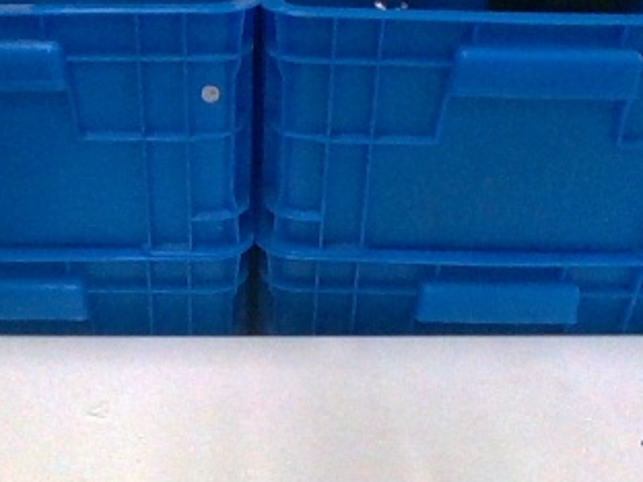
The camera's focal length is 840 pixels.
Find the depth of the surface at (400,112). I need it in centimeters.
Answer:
49.7
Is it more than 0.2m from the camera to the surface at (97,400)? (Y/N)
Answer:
Y
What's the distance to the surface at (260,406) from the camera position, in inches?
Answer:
19.2
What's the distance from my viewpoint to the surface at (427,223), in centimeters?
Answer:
53.9
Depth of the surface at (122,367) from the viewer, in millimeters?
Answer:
510
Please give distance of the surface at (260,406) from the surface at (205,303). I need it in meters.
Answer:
0.094
